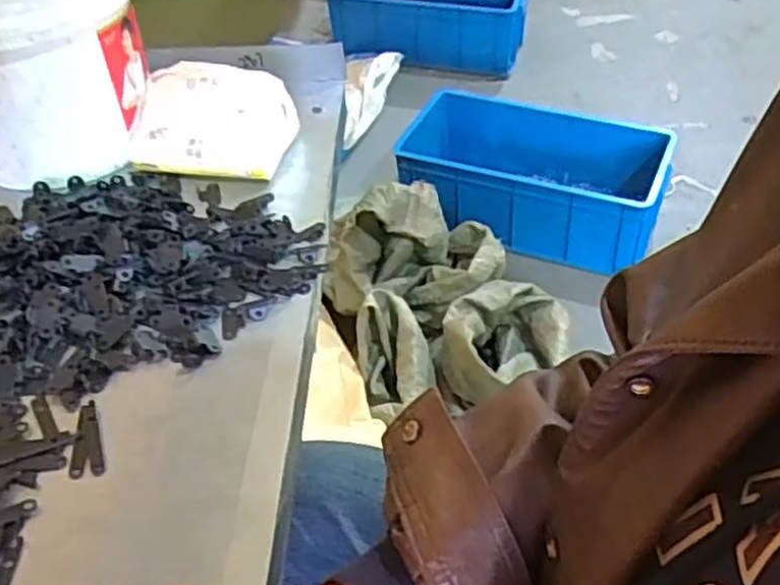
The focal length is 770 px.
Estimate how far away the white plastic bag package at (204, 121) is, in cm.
63.3
